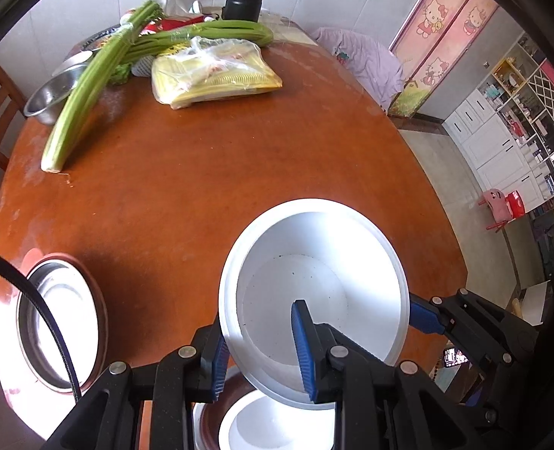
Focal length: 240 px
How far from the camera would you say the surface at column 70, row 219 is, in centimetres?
It's about 21.8 cm away.
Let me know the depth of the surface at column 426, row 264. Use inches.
12.6 in from the camera.
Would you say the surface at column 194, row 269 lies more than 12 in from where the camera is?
Nope
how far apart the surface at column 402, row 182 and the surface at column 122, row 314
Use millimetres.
468 mm or so.
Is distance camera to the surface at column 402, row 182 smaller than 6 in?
Nope
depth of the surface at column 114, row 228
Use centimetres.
Estimated at 23.0 cm.
